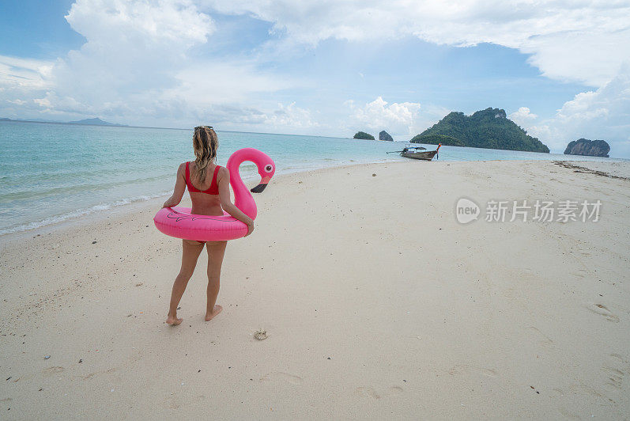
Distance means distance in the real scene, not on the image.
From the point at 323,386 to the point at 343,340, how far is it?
0.57 metres

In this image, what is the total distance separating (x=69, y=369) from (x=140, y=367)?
643 millimetres

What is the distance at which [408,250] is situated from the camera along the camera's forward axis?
481 cm

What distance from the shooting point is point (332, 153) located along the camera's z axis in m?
35.5

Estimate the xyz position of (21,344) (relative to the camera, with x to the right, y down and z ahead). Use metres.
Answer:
(-3.04, 1.39, 2.80)

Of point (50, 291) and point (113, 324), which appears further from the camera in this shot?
point (50, 291)

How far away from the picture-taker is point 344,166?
1951cm

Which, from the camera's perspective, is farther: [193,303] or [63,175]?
[63,175]

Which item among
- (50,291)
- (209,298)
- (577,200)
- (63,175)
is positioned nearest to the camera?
(209,298)

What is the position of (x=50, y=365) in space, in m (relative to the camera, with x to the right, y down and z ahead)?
(-2.50, 1.47, 2.56)

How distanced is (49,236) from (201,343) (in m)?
5.69

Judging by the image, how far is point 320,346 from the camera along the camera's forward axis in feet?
9.18

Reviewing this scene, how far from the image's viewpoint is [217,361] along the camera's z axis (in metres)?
2.62

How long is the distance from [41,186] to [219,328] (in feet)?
40.0

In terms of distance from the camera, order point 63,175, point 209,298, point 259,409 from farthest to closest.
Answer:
point 63,175 > point 209,298 > point 259,409

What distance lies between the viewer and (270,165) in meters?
3.17

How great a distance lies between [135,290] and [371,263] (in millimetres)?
3481

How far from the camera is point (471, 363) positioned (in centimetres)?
260

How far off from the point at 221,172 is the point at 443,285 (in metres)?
3.31

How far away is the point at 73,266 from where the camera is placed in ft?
14.8

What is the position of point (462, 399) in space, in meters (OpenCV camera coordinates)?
(1.24, 1.59, 2.27)

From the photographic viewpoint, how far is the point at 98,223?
678cm

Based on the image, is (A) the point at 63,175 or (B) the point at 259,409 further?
(A) the point at 63,175
